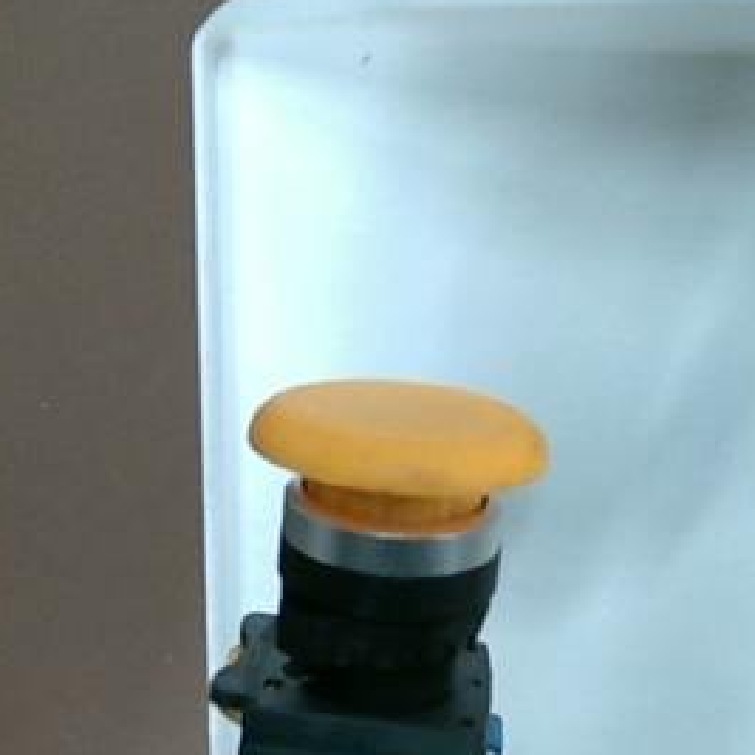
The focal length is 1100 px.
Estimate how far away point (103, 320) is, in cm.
41.9
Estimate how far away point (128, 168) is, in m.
0.405
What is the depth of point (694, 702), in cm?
23.5
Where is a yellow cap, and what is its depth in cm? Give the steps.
Position in the image: (385, 453)
Edge pixels: (261, 455), (547, 455)
Size in the image = 547 - 261 = 286 px
Actual size ~ 3.6 cm
Distance from the camera = focal length * actual size / size in the image = 1100 * 3.6 / 286 = 13.8 cm
